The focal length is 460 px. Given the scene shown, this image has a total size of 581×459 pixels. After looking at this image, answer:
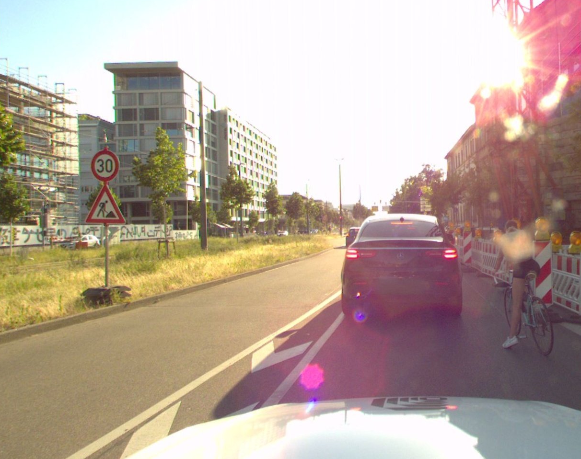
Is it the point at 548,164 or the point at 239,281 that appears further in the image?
the point at 548,164

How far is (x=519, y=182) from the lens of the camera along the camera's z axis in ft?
49.2

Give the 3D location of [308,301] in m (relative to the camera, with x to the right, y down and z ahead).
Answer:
(0.46, 1.42, 9.58)

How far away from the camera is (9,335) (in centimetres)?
736

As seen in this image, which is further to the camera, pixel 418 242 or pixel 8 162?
pixel 8 162

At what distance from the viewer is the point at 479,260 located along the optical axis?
44.7 feet

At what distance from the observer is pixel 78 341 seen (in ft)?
23.3

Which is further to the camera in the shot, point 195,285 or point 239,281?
point 239,281

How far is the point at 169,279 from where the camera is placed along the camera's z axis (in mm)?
13221

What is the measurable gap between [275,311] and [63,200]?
7167cm

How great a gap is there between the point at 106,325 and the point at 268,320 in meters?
2.52

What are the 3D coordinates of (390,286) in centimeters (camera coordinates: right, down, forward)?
(156, 86, 688)

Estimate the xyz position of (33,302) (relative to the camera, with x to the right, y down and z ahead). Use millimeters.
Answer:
(-4572, 1340, 10189)

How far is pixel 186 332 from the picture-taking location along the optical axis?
7352 millimetres

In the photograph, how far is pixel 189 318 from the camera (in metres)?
8.35

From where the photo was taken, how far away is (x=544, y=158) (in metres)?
15.2

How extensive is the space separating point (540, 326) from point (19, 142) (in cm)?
1313

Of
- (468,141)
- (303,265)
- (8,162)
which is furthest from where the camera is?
(468,141)

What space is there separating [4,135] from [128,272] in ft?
14.2

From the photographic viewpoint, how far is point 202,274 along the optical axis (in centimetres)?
1355

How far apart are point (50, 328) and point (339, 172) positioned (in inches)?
2680

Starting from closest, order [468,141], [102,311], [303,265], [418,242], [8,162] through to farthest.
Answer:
[418,242]
[102,311]
[8,162]
[303,265]
[468,141]

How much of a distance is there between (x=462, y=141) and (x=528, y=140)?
148 feet
